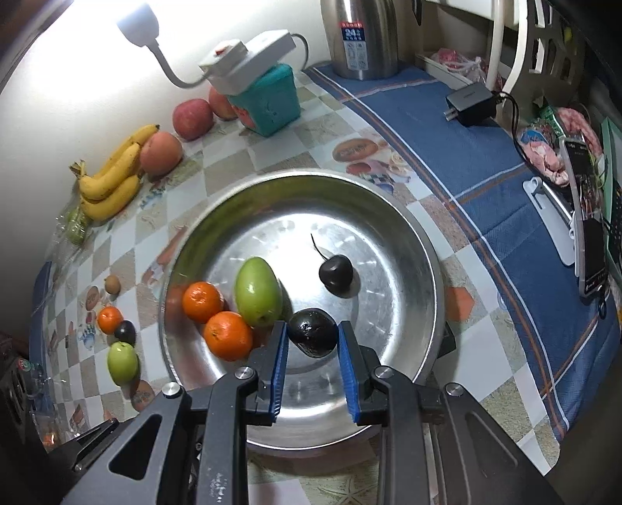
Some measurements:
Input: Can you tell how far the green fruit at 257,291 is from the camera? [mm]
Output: 170 mm.
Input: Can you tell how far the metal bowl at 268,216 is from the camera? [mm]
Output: 228 mm.
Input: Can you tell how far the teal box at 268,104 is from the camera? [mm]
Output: 243 mm.
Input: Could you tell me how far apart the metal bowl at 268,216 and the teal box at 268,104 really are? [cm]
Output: 15.4 cm.
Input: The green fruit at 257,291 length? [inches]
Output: 2.1 in.
